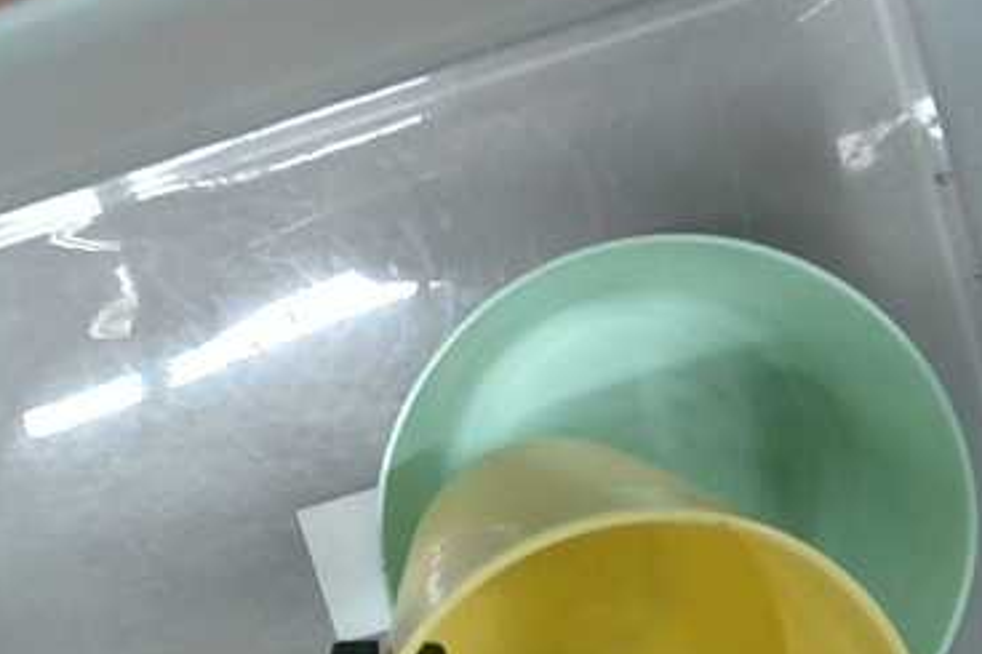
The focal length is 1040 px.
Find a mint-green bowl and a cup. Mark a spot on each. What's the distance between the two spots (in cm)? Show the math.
Mint-green bowl: pixel (711, 356), depth ≈ 25.5 cm
Cup: pixel (633, 633), depth ≈ 23.7 cm
Difference across the image ≈ 6.7 cm
Depth difference = 25.5 - 23.7 = 1.8 cm
Distance = √(difference across the image² + depth difference²) = √(6.7² + 1.8²) = 6.9 cm
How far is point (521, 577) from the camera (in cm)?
24.2
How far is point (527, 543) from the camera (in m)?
0.14
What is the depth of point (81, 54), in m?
0.18
